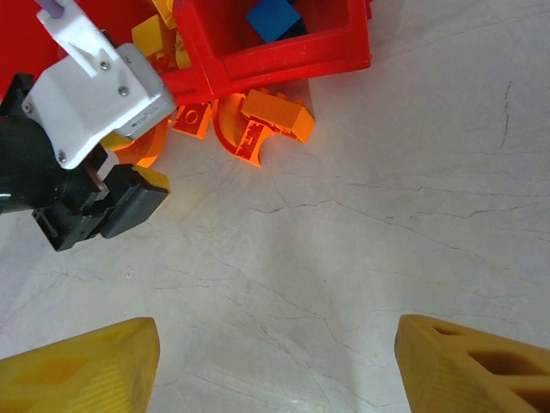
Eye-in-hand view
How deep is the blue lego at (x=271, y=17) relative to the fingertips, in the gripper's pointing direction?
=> ~8.8 in
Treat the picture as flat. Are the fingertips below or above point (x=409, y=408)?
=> above
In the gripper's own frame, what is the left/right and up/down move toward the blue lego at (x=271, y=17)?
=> 0.1 in left, then 3.5 in up
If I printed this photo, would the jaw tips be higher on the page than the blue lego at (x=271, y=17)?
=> no
